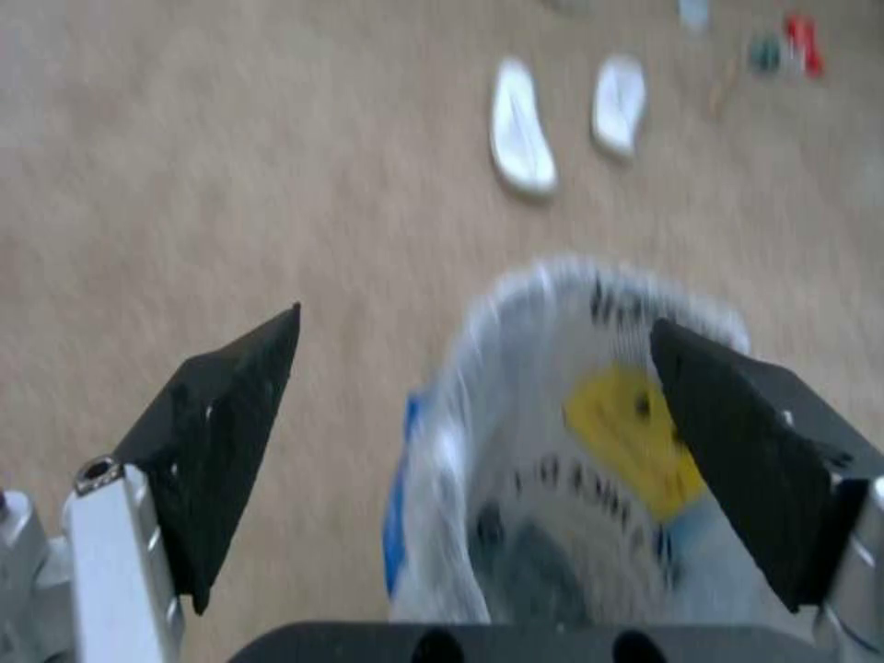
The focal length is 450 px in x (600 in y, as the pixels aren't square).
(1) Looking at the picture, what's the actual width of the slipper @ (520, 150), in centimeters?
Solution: 7
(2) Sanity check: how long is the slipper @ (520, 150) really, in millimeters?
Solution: 199
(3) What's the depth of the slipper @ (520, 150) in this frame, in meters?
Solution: 0.62
